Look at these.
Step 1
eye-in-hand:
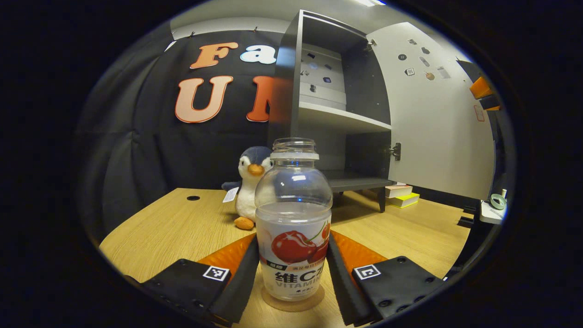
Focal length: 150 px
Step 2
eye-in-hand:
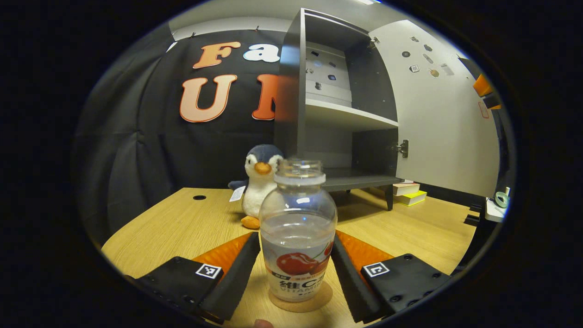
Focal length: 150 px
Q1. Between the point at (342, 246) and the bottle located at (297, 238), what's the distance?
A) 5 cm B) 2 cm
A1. A

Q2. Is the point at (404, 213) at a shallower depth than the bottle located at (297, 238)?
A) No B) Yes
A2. A

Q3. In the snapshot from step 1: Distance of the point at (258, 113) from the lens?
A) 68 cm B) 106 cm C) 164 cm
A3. A

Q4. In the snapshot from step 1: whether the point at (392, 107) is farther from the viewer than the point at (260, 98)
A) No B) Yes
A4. A

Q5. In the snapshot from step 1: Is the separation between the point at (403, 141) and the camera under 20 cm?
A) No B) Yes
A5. A

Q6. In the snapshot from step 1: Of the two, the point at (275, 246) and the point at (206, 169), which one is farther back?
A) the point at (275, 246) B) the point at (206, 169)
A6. B

